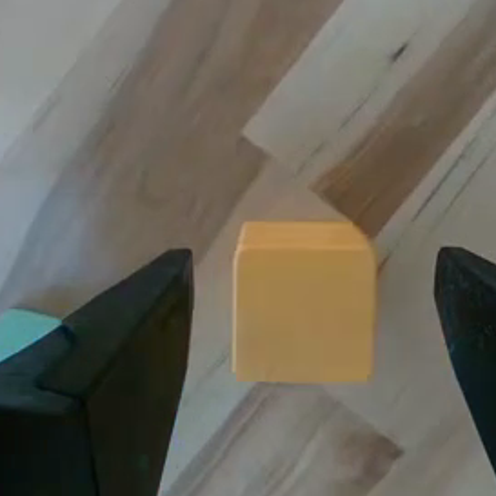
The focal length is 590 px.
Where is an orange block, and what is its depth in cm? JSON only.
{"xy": [304, 264], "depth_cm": 12.1}
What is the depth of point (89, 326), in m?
0.074
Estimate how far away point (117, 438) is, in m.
0.067
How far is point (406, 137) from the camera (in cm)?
15.1
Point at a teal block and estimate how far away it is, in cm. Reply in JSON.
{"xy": [20, 326], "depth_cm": 14.6}
